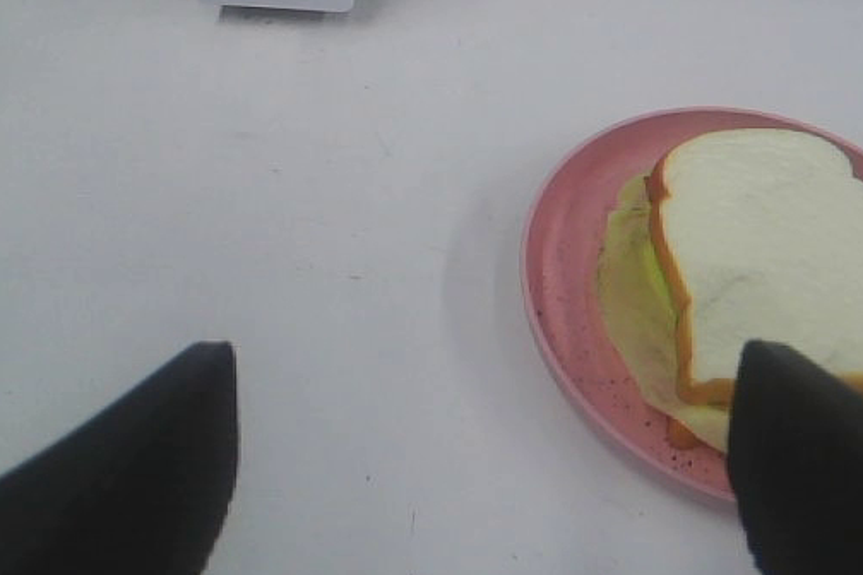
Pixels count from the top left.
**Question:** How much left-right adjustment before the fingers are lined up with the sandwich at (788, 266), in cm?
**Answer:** right 13.1

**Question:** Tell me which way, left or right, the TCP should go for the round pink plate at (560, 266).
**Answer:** right

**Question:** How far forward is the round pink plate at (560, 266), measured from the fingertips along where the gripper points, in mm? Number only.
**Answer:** 269

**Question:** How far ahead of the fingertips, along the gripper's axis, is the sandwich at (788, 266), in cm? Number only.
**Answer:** 22.1

